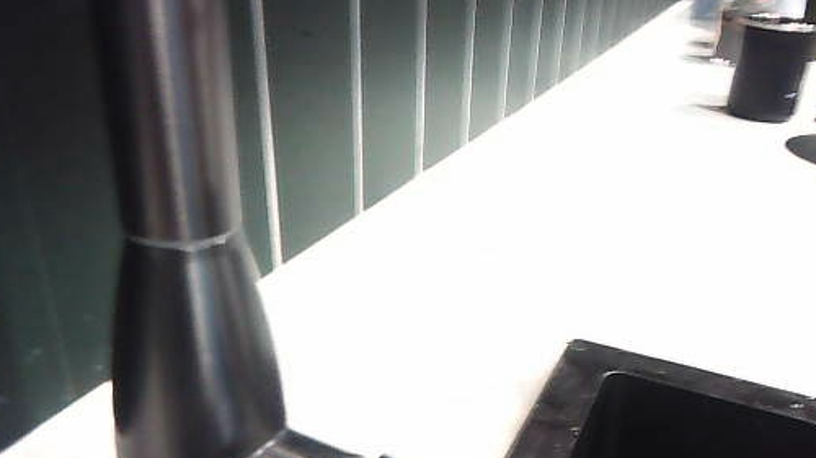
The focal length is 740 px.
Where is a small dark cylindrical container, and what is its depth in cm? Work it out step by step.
Pixel: (777, 43)
Edges: (738, 63), (802, 75)
Apparent span = sqrt((802 - 738)^2 + (75 - 63)^2) = 65 px
Real span ≈ 7.1 cm
Distance from the camera = focal length * real span / apparent span = 740 * 7.1 / 65 = 80.8 cm
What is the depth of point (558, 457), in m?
0.318
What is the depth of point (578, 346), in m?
0.398
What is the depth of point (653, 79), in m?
1.072
